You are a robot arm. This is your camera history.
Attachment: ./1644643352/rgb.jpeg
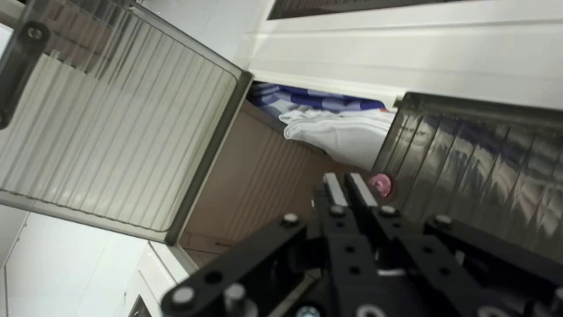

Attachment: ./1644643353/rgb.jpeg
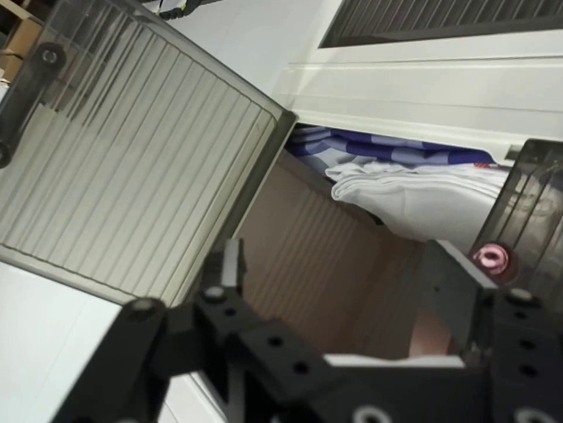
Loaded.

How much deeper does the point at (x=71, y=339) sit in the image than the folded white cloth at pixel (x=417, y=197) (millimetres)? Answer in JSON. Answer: {"value_mm": 822}
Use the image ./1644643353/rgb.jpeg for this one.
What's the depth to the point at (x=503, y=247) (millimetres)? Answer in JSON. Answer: {"value_mm": 200}
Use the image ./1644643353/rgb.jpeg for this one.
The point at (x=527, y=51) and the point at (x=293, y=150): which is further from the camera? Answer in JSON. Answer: {"value": "point at (x=293, y=150)"}
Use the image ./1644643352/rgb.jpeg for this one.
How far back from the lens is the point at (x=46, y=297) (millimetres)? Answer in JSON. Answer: {"value_mm": 1354}
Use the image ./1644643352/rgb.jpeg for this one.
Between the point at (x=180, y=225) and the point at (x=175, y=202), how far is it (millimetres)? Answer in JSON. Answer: {"value_mm": 25}
